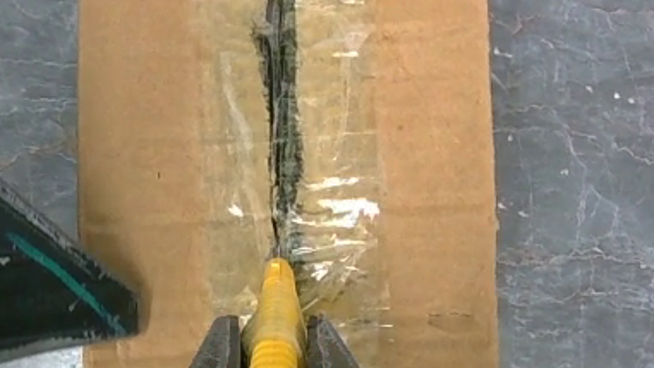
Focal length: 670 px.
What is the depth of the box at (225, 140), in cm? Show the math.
Actual size: about 11.4 cm
Endpoints: (80, 143), (492, 135)
Size in pixels = sqrt((492 - 80)^2 + (143 - 135)^2) = 412 px
Distance from the camera = focal length * actual size / size in pixels = 670 * 11.4 / 412 = 18.5 cm
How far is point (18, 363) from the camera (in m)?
0.317
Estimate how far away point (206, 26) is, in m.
0.190
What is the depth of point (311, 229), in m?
0.185
